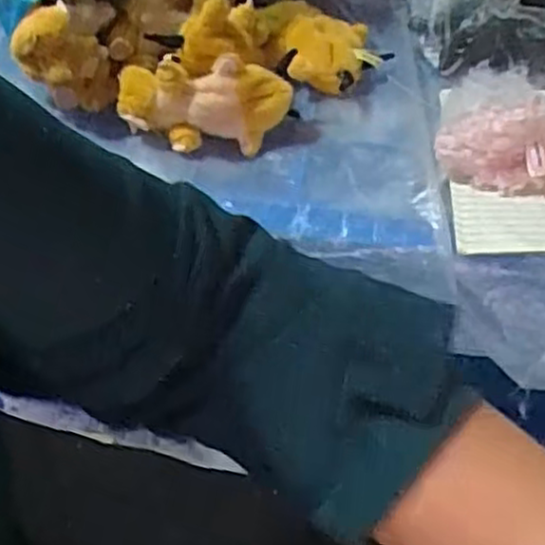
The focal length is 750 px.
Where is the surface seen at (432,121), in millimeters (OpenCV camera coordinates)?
(145, -138, 689)

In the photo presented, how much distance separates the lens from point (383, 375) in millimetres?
296

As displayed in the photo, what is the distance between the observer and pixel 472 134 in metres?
0.61

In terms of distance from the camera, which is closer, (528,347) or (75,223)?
(75,223)

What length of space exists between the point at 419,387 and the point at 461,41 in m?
0.51

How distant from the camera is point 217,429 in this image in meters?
0.32

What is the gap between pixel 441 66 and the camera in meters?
0.73

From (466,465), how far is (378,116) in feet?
1.56

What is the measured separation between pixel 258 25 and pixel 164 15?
0.288 feet

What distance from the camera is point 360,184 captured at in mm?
661

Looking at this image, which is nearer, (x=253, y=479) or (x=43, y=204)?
(x=43, y=204)

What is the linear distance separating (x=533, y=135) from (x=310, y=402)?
0.38 m

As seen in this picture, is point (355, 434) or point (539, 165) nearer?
point (355, 434)

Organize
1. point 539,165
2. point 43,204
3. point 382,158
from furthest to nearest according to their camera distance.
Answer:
1. point 382,158
2. point 539,165
3. point 43,204

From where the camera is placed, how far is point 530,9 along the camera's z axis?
2.202 ft

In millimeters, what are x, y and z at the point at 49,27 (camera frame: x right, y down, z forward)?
(-188, -208, 613)

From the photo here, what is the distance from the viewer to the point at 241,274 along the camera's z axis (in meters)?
0.32

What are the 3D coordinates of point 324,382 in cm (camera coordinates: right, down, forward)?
(2.0, 4.2, 29.9)

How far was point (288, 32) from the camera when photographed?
0.73 meters

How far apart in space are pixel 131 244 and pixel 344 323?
0.301 feet

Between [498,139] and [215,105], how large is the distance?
233 millimetres

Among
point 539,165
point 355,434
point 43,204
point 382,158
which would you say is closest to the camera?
point 43,204

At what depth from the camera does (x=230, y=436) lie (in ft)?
1.03
